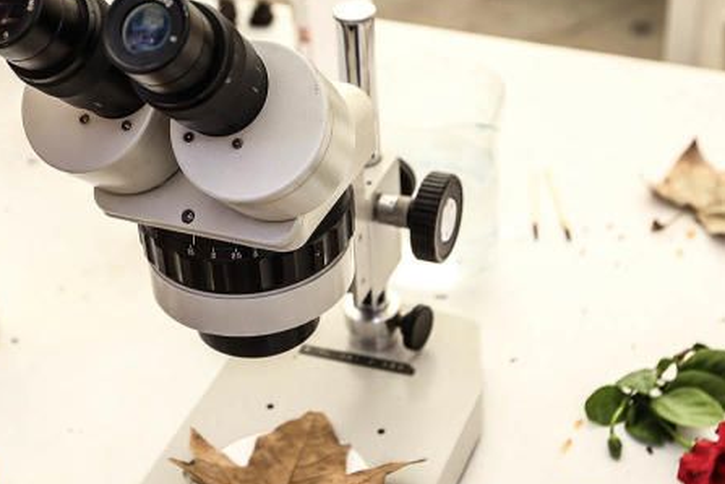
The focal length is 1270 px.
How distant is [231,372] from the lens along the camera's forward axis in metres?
0.91

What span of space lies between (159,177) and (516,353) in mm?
405

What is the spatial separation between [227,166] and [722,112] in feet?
2.39

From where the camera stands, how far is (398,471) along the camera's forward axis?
82 centimetres

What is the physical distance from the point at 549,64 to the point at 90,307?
1.79ft

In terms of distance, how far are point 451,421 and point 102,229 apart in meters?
0.43

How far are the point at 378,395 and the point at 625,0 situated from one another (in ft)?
8.12

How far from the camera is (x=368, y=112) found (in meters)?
0.74

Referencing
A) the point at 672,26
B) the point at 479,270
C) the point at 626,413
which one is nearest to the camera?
the point at 626,413

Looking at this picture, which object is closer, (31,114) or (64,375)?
(31,114)

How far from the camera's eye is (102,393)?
96 cm

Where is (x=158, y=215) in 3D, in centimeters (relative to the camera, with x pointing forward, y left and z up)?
(66, 11, 1)

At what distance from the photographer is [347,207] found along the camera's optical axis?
0.72m

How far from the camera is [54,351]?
1003 millimetres

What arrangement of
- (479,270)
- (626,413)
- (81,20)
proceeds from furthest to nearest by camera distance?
(479,270) > (626,413) > (81,20)

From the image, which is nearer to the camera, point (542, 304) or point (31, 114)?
point (31, 114)

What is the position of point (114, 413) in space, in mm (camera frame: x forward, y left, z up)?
(945, 188, -130)

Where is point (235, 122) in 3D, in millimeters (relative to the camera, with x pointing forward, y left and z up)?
(616, 62, 58)

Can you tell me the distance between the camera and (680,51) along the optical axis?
1.45m

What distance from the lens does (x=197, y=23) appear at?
0.57 m

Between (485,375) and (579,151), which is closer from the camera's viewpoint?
(485,375)

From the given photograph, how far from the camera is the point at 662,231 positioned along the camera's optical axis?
109cm

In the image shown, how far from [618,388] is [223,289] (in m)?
0.34
